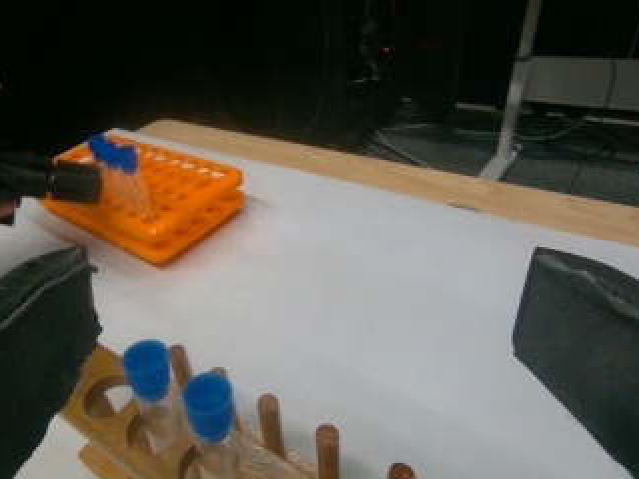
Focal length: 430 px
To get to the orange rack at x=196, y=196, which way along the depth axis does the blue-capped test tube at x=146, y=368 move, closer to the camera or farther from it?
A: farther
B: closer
A

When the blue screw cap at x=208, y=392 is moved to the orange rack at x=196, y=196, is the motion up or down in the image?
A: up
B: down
A

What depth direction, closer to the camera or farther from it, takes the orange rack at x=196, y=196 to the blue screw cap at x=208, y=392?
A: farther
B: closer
B

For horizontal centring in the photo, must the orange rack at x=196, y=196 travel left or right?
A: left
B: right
B

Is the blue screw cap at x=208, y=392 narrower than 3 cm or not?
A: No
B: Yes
B

